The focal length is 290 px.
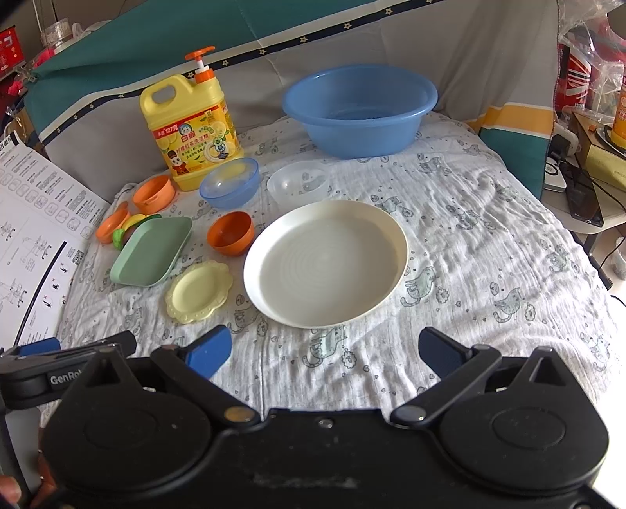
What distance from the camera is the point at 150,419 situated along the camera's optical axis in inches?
1.85

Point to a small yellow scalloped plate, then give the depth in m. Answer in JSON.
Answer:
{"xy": [200, 292], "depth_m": 0.348}

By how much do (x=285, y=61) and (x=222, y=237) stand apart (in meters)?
0.418

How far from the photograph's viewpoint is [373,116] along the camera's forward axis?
557 millimetres

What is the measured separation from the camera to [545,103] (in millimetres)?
345

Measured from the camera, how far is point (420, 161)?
1.460 feet

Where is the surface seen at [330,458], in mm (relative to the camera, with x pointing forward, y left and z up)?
(44, -1, -37)

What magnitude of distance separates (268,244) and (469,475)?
0.357m

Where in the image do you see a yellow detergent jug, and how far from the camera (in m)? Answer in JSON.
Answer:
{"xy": [192, 133], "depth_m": 0.440}

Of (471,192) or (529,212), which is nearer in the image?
(529,212)

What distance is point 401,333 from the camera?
0.873ft

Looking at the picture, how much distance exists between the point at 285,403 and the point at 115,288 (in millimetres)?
355

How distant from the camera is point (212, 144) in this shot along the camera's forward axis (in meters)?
0.464

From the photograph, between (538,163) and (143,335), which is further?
(538,163)

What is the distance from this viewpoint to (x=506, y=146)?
1.509 feet

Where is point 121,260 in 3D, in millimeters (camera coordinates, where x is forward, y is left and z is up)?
(413, 349, -5)

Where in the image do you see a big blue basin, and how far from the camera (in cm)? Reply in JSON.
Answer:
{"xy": [360, 110], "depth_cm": 57.4}

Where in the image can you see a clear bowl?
(299,184)

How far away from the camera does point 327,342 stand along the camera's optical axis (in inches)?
10.85

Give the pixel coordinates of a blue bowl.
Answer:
[231,184]

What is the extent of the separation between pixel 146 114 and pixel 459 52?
0.634m

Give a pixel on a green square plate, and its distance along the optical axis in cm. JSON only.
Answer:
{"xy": [153, 251], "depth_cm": 42.2}

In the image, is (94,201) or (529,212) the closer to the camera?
(529,212)
